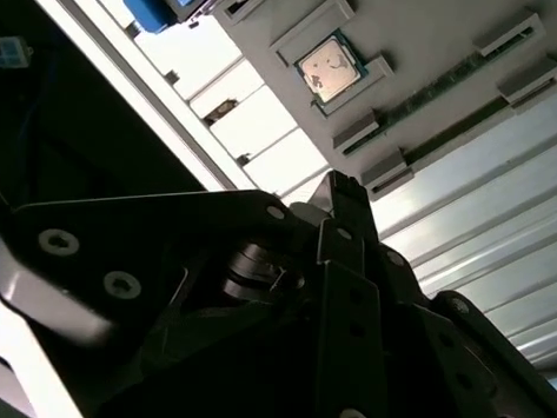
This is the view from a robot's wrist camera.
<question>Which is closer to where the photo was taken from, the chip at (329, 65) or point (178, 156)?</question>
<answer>The chip at (329, 65).</answer>
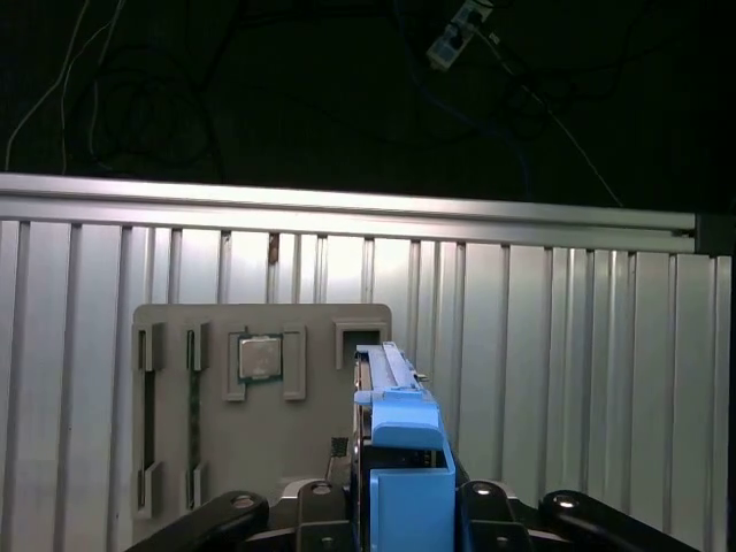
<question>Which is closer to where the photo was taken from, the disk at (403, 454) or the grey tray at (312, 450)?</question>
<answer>The disk.</answer>
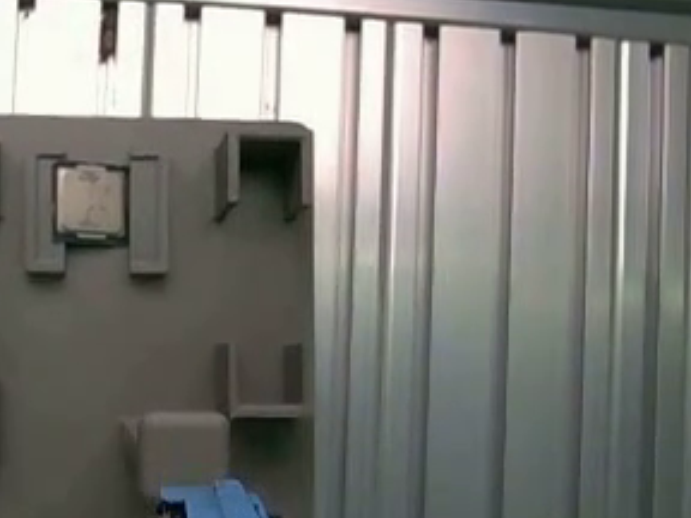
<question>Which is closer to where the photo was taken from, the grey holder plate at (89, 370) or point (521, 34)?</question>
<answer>The grey holder plate at (89, 370).</answer>
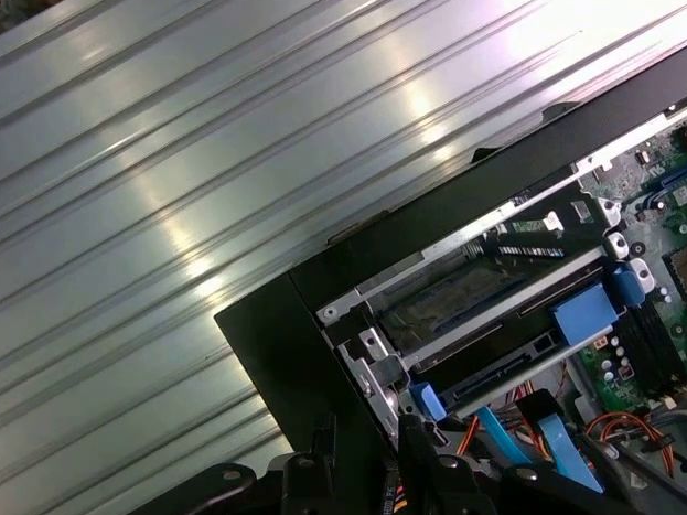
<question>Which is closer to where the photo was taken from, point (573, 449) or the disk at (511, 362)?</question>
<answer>Point (573, 449).</answer>
